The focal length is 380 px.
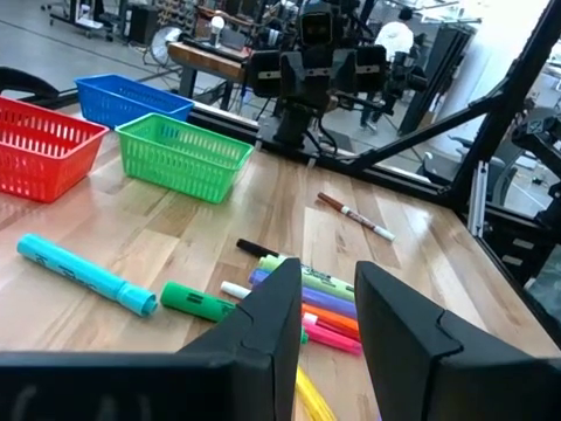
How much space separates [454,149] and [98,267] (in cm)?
69.2

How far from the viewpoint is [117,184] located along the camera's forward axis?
0.469 meters

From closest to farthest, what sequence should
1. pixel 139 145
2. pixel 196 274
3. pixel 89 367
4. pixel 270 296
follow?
pixel 89 367, pixel 270 296, pixel 196 274, pixel 139 145

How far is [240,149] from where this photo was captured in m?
0.569

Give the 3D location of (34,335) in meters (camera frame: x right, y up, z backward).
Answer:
(-0.168, -0.085, -0.266)

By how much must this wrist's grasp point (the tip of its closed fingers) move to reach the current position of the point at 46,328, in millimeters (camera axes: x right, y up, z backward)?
(-181, -63, -164)

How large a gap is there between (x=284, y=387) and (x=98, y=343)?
253 mm

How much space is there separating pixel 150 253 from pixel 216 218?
11.1 cm

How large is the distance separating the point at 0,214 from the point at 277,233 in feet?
0.925

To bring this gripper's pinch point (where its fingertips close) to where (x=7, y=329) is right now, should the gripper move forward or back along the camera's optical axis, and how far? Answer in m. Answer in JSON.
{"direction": "forward", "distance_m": 0.155}

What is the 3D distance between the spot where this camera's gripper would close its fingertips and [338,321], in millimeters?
244

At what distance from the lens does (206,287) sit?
354mm

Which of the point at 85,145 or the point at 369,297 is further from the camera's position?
the point at 85,145

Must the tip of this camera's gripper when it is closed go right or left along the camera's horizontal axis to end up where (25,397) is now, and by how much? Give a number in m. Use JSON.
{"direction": "left", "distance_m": 0.040}

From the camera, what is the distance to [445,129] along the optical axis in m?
0.720

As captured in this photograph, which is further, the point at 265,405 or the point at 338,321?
the point at 338,321

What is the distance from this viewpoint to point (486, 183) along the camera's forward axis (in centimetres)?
70.9

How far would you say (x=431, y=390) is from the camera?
60 millimetres

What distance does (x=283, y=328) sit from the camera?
0.218 ft

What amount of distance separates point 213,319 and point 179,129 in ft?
1.144

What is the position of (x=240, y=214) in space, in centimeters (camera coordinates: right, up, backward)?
(-5.1, -0.5, -49.4)

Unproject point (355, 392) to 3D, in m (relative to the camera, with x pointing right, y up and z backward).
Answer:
(0.060, -0.144, -0.294)

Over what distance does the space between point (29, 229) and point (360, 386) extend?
0.323 m

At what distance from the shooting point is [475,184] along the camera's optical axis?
0.715 m

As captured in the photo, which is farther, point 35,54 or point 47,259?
point 35,54

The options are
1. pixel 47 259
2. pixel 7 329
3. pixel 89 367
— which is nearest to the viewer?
pixel 89 367

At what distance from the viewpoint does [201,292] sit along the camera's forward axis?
1.043 feet
